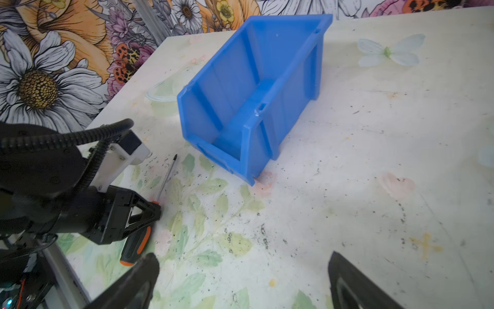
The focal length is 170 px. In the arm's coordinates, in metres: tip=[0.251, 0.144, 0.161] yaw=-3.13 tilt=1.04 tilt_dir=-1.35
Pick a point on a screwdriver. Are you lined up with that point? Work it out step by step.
Screwdriver: pixel (139, 237)
Going straight down, the gripper lands at: (280, 268)
Gap right in the picture ≈ -0.222 m
Gap up in the picture ≈ 0.044 m
Picture right, in the arm's axes = (cos(yaw), sin(yaw)) = (cos(-3.13), sin(-3.13)) = (-1.000, -0.012)
Picture up, in the arm's axes = (-sin(yaw), cos(yaw)) = (0.012, -1.000)
Move = gap right × picture right + gap up × picture up = -0.222 × (-1.000, -0.012) + 0.044 × (0.012, -1.000) = (0.223, -0.041) m
Target = tip + move = (0.251, 0.144) + (0.223, -0.041) = (0.474, 0.103) m
Distance to move = √(0.223² + (-0.041)²) = 0.227 m
Lined up (within 0.02 m)? 0.227 ≥ 0.02, so no
